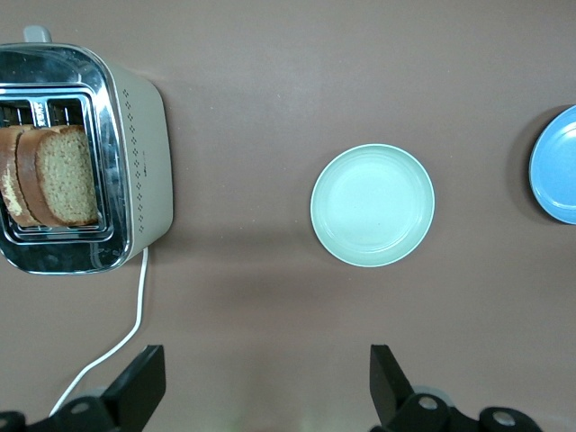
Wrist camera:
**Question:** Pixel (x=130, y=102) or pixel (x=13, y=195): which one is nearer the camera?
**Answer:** pixel (x=13, y=195)

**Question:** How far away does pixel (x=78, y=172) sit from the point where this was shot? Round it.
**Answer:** 38 centimeters

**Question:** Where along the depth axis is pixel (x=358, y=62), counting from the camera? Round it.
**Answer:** 53 centimeters

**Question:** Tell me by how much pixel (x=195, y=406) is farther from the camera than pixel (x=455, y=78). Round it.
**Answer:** 10 centimeters

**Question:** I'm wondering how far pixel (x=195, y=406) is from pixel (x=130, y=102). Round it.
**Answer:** 54 centimeters

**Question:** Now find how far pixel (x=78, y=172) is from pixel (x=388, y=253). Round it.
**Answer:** 46 centimeters

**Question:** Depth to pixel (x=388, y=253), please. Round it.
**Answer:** 58 centimeters

